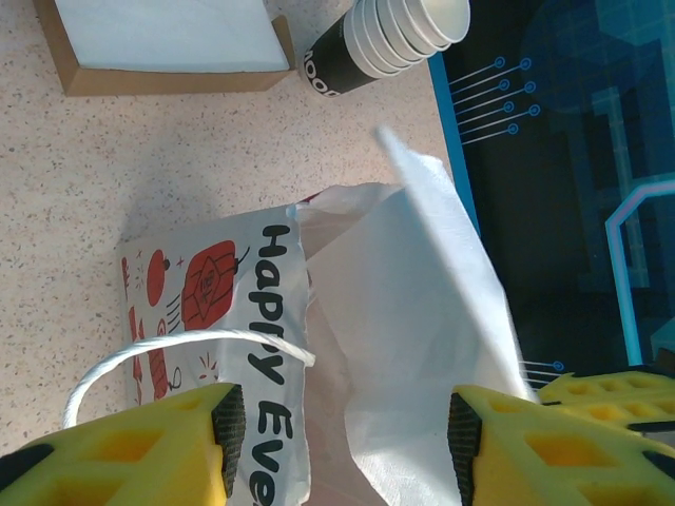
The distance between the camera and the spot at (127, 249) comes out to 13 inches.
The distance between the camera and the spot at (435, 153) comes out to 27 inches.
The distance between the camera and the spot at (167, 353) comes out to 9 inches.
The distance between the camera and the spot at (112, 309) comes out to 14 inches.
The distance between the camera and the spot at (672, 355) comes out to 8 inches.
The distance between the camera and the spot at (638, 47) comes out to 21 inches.
